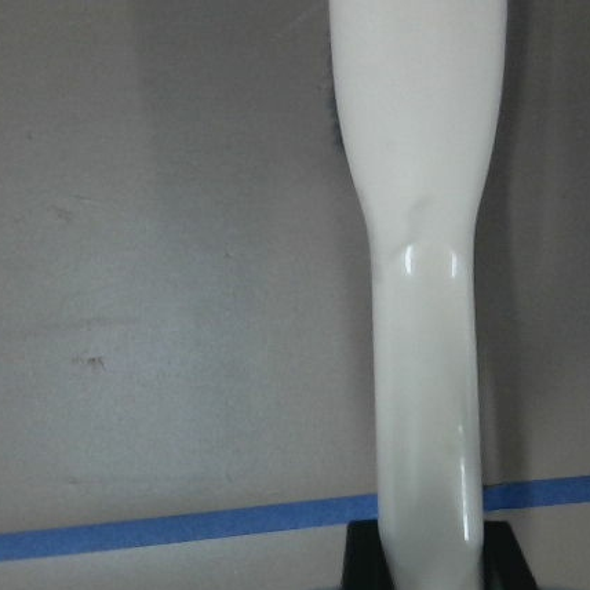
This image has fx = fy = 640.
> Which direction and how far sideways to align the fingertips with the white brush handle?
Maybe 4 mm left.
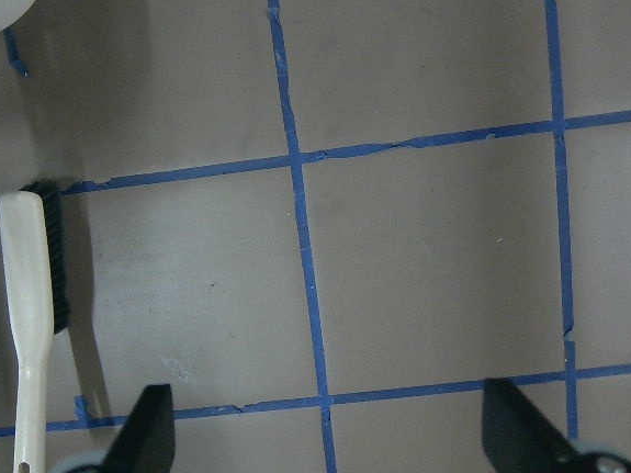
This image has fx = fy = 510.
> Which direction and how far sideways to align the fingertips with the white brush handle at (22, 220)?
Maybe 236 mm left.
